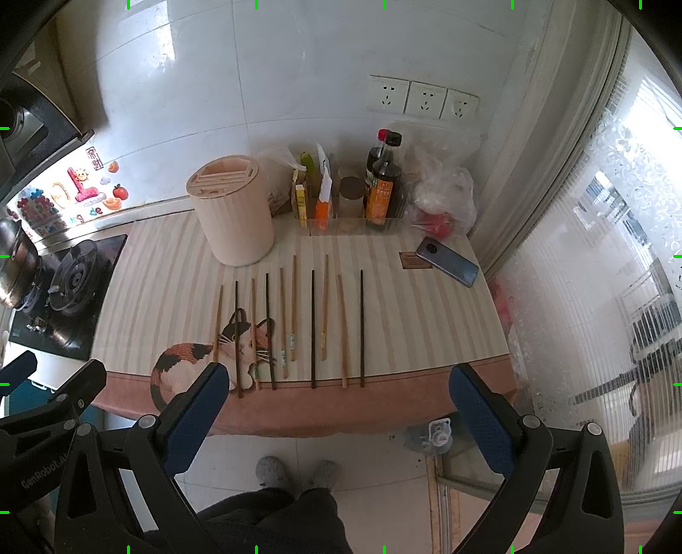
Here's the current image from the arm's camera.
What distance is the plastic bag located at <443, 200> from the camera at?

approximately 451 mm

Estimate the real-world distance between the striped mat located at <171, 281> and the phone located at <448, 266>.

approximately 583 mm

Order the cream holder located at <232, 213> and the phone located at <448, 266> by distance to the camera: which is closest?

the cream holder

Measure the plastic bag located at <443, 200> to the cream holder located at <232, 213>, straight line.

approximately 375 mm

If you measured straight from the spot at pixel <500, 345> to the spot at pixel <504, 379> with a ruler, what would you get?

approximately 69 mm

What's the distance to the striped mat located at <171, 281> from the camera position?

approximately 465 mm

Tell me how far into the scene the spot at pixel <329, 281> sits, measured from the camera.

approximately 491 mm

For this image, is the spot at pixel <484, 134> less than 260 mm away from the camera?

nope

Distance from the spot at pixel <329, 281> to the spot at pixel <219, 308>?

approximately 213 mm

